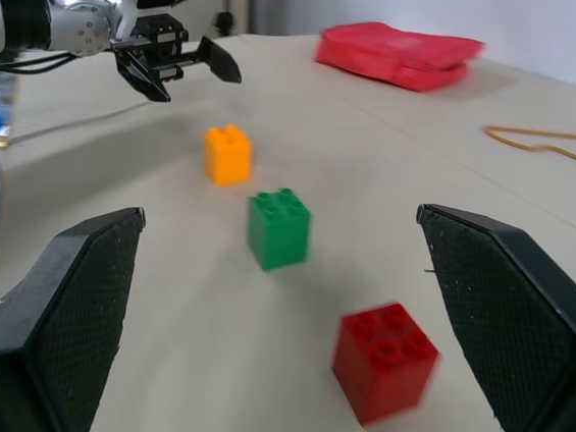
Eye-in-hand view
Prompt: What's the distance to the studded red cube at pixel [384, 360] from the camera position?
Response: About 15.8 centimetres

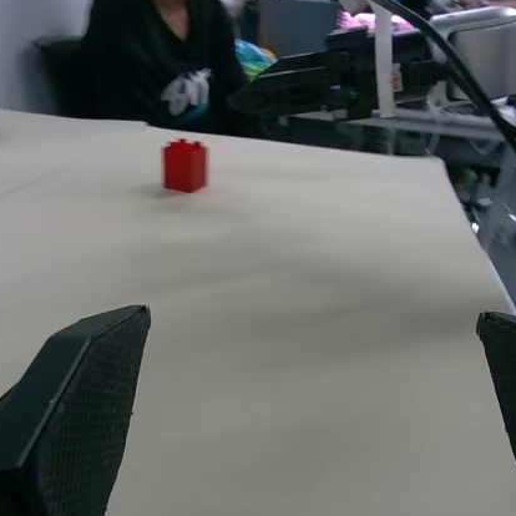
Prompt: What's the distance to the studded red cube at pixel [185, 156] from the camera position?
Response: About 45.4 centimetres

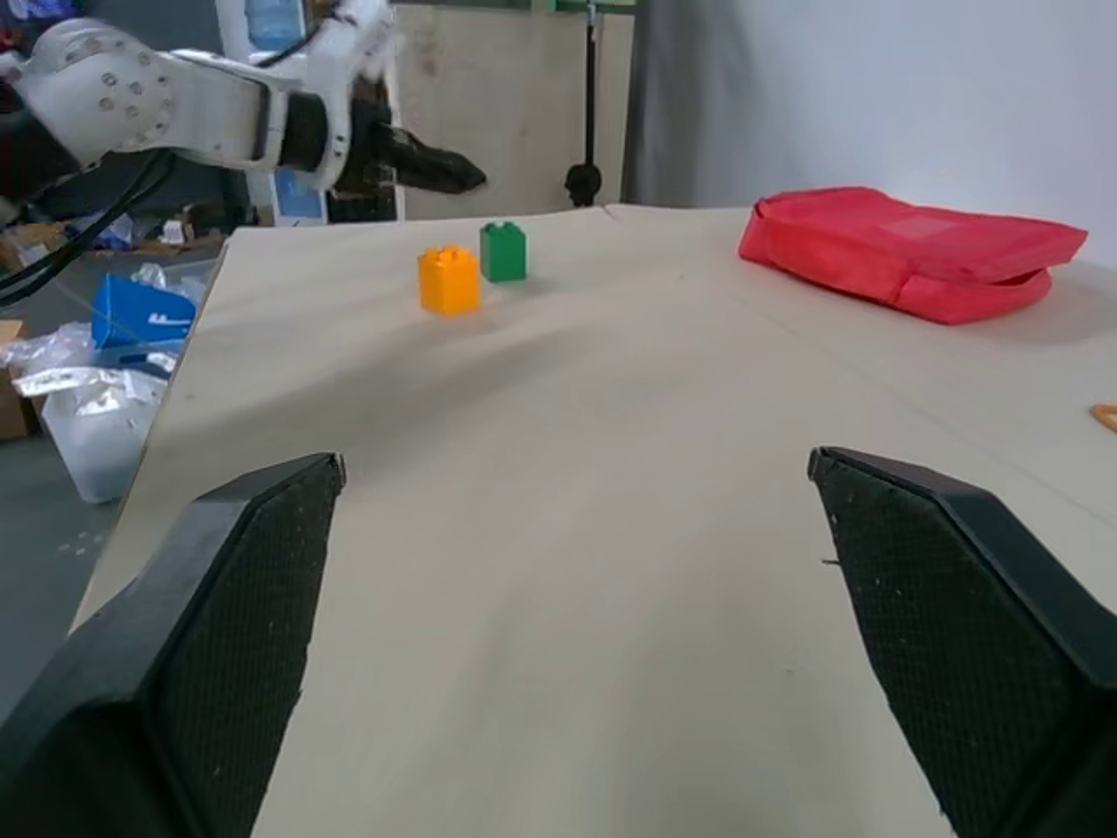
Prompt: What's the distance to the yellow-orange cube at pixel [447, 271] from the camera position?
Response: About 46.9 centimetres

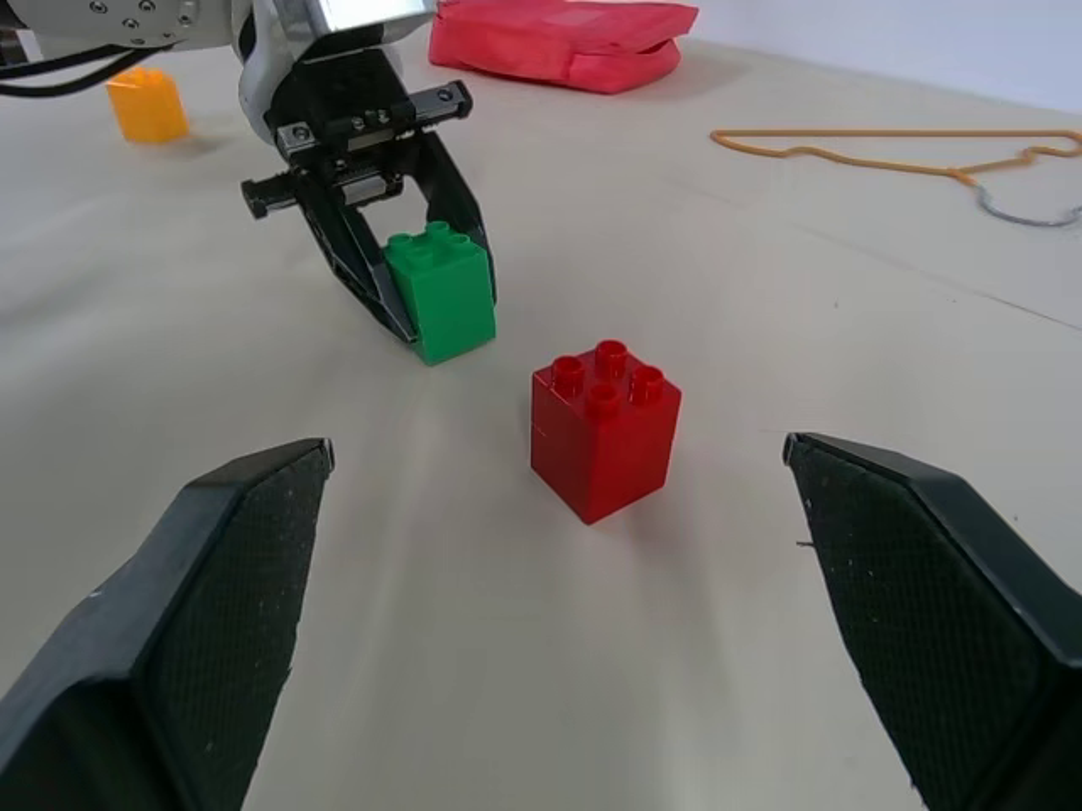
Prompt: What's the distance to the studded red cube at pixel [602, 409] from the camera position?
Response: About 17.5 centimetres

